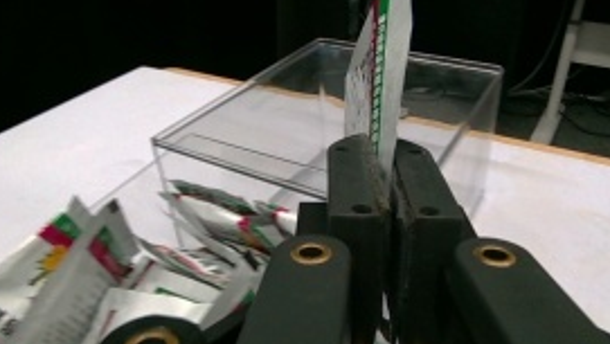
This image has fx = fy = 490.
Input: What's the range from the camera to the point at (226, 61) (cm)?
Output: 161.7cm
Input: Which is the far one, the point at (174, 291) or the point at (602, 140)?
Output: the point at (602, 140)
Input: Calculate the distance from the point at (226, 61) to the point at (169, 288). (Unit: cm)
Output: 146.2cm
Input: Which is nearer to the camera, would you say: the point at (253, 111) or the point at (302, 255)?
Output: the point at (302, 255)
Input: Where along the depth axis is the point at (43, 151), counting from the camera (cm)?
Output: 50.6cm
Input: Need depth of the point at (169, 288) from the camera. (Unit: cm)
Output: 22.9cm
